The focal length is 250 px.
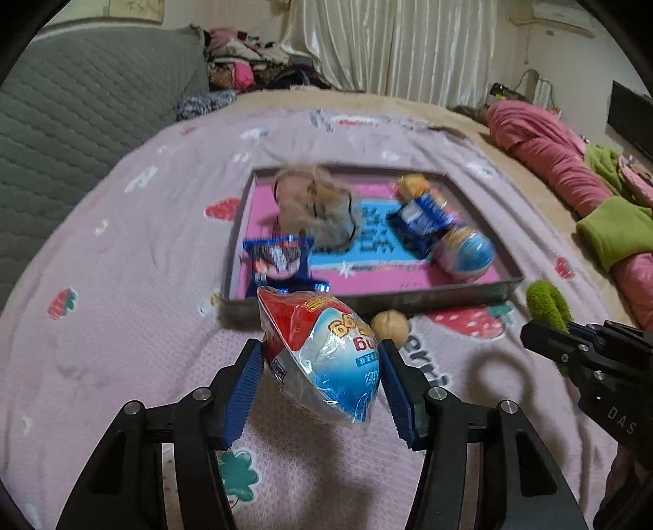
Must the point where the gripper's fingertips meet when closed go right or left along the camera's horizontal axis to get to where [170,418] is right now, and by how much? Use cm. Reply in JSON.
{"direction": "left", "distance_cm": 5.1}

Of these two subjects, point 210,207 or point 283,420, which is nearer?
point 283,420

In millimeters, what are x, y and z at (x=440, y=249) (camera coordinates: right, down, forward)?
(119, -30, 234)

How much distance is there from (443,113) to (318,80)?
118.1 centimetres

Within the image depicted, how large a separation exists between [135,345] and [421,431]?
0.22 m

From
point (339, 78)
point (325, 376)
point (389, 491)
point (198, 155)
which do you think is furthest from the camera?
point (339, 78)

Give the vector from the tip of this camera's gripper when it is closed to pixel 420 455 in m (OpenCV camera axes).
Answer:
(0.067, 0.086, 0.002)

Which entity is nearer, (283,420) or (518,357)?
(283,420)

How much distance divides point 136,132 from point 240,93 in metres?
0.91

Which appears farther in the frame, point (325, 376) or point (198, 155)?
point (198, 155)

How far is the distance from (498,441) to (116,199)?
1.765 ft

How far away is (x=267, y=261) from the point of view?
215 millimetres

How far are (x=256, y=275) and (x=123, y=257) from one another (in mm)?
192

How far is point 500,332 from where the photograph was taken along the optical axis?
0.660 feet

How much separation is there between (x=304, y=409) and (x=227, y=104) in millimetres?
1315

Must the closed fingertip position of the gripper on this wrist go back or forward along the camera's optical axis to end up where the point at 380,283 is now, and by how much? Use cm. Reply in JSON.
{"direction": "forward", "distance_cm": 10.7}

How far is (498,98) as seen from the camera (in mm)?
1741

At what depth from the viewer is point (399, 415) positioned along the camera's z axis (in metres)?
0.08

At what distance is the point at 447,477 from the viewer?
42 mm

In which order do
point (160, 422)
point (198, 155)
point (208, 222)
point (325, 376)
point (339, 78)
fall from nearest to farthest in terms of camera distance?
point (160, 422), point (325, 376), point (208, 222), point (198, 155), point (339, 78)

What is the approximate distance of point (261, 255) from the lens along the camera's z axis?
220 millimetres

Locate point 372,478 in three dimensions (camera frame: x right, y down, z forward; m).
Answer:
(0.033, 0.129, 0.123)

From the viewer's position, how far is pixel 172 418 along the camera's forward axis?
6.4 cm

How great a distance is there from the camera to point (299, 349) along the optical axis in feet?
0.32

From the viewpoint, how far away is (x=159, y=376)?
6.14 inches

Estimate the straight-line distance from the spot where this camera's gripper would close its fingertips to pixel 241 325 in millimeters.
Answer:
98

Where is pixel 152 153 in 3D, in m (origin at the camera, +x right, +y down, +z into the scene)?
(-0.409, -0.305, 0.450)
